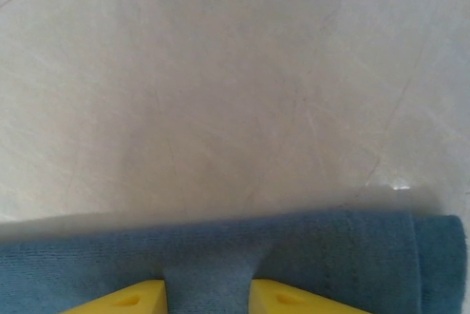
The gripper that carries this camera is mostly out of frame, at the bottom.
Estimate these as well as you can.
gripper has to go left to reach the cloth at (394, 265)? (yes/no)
No
